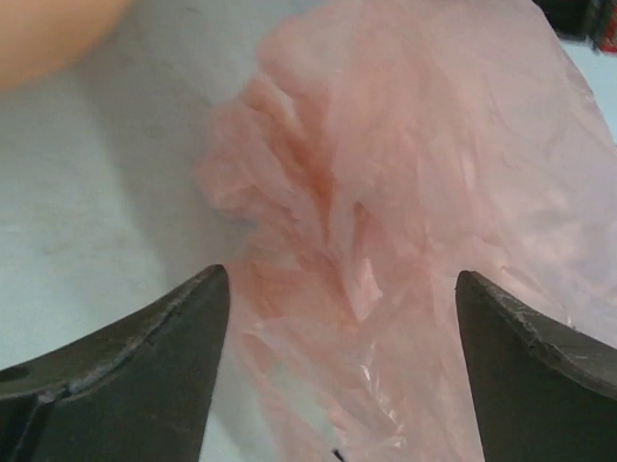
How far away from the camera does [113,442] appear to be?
0.08 metres

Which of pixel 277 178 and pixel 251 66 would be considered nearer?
pixel 277 178

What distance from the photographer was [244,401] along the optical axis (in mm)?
251

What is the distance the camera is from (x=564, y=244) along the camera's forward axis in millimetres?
161

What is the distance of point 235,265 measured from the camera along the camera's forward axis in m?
0.26

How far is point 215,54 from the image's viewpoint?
0.28m

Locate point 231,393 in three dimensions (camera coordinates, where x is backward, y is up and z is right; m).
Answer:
(-0.248, -0.078, -0.036)

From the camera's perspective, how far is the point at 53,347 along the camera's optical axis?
0.699ft

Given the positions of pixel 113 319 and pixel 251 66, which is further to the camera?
pixel 251 66

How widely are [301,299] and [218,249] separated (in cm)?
5.5

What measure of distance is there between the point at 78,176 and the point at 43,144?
0.062 ft

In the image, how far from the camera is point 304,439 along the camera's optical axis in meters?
0.25

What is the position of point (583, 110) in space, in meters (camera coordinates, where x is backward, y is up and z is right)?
(-0.164, 0.041, 0.094)

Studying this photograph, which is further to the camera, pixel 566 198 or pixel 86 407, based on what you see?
pixel 566 198

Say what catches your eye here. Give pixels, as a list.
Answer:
- bag (411, 172)

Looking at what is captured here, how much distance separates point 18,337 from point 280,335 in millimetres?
104

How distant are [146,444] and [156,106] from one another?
7.75 inches

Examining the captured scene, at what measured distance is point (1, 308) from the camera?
20.6cm
